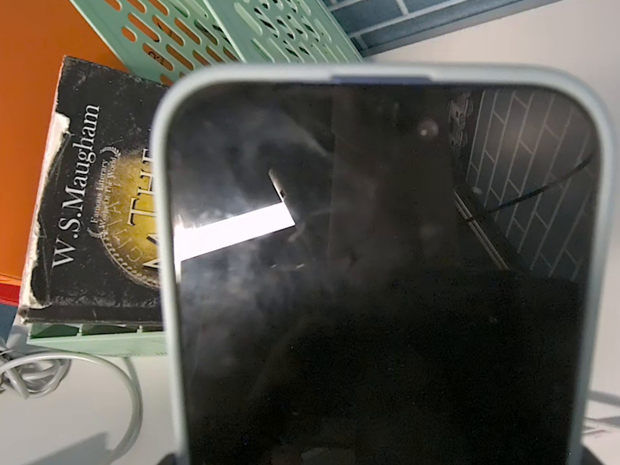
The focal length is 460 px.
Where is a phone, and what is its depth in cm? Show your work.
Pixel: (321, 339)
Endpoints: (167, 332), (594, 332)
Apparent size = 594 - 167 = 427 px
Actual size: about 7.3 cm
Depth = focal length * actual size / apparent size = 460 * 7.3 / 427 = 7.9 cm
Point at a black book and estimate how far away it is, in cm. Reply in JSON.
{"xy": [91, 265], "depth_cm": 28.6}
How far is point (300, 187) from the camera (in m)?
0.078
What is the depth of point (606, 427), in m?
0.289
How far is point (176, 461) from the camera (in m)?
0.089
